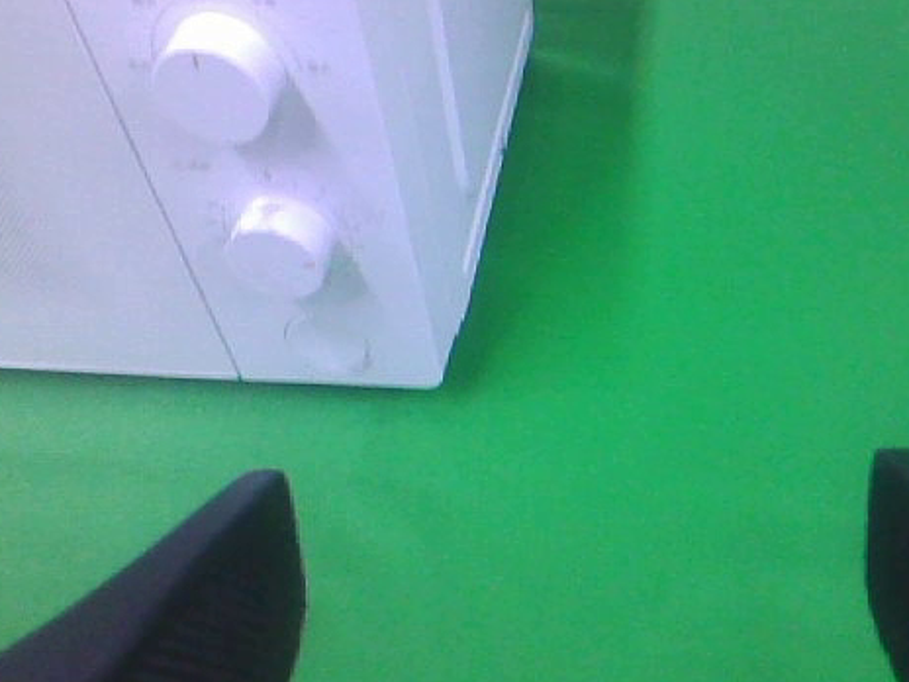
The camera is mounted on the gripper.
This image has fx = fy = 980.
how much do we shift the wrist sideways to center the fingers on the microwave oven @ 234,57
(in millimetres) left: 95 mm
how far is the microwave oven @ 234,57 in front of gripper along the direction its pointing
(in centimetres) roughly 19.7 cm
